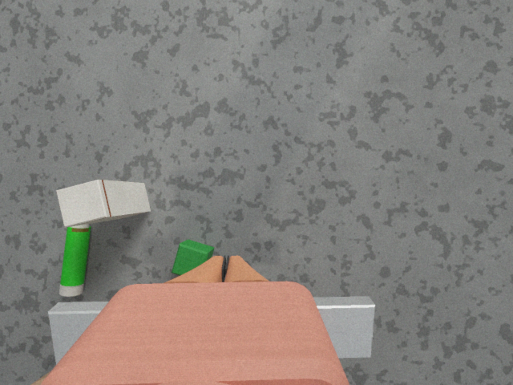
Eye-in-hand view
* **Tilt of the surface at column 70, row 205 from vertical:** 90 degrees
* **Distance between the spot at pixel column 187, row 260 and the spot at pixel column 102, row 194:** 82 mm
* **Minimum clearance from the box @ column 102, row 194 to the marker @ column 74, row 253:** 20 mm
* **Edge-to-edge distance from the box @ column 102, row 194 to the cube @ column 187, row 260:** 43 mm
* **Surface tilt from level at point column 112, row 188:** 90 degrees
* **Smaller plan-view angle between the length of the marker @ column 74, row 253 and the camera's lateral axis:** 83 degrees
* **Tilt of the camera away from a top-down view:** 5 degrees
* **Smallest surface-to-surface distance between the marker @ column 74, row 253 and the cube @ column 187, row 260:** 85 mm
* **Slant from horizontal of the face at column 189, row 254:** 0 degrees
